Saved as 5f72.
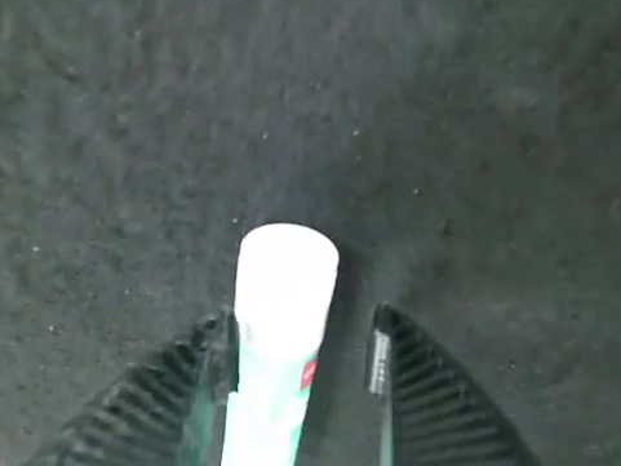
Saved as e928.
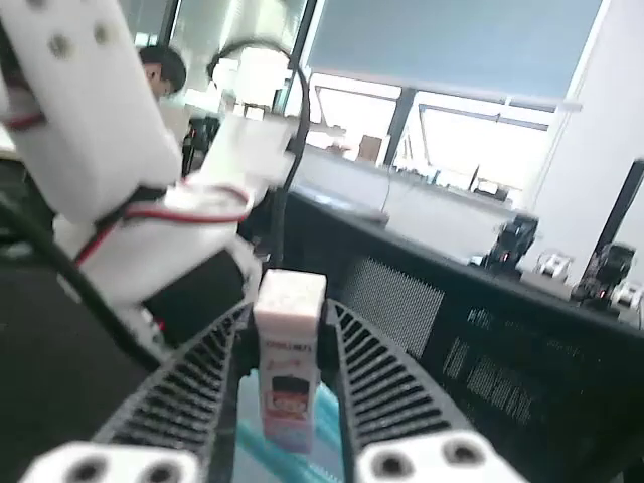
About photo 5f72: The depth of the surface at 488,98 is ten centimetres.
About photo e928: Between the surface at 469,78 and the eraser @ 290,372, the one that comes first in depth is the eraser @ 290,372.
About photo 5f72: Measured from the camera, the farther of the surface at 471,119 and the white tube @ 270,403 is the white tube @ 270,403.
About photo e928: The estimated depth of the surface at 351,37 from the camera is three hundred thirteen centimetres.
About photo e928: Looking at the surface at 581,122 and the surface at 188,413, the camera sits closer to the surface at 188,413.
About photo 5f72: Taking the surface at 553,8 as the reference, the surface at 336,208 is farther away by two centimetres.
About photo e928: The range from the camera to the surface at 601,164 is two hundred twenty-seven centimetres.
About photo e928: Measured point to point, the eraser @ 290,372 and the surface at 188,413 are five centimetres apart.
